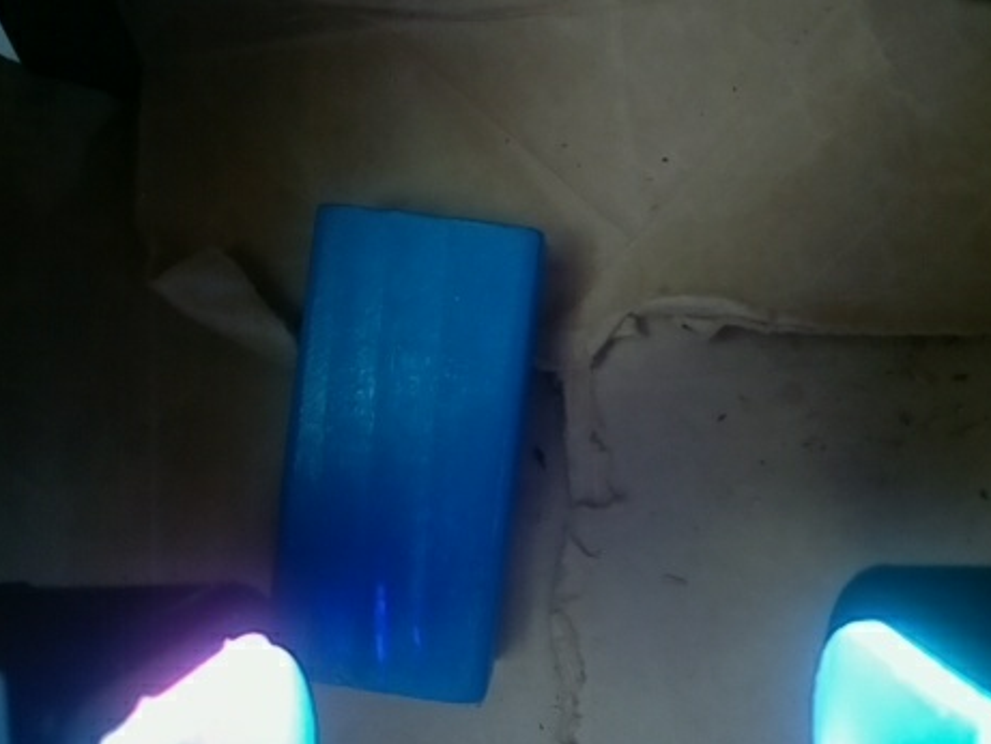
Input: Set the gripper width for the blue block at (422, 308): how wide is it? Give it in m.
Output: Approx. 0.031 metres
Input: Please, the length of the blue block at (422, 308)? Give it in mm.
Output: Approx. 64 millimetres
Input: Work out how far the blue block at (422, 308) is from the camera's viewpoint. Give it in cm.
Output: Approx. 9.6 centimetres
